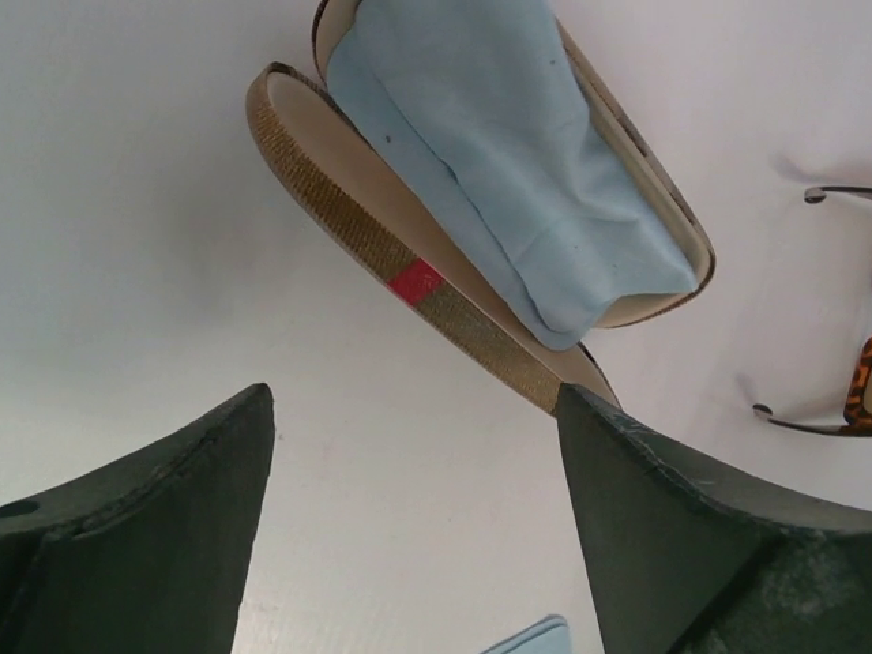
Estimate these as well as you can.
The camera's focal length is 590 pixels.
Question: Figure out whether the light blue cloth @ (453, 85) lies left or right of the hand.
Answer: With respect to the fingers, the light blue cloth @ (453, 85) is located on the right.

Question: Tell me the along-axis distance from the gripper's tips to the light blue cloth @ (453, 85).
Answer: To be level with the light blue cloth @ (453, 85), the gripper must still advance 3.1 inches.

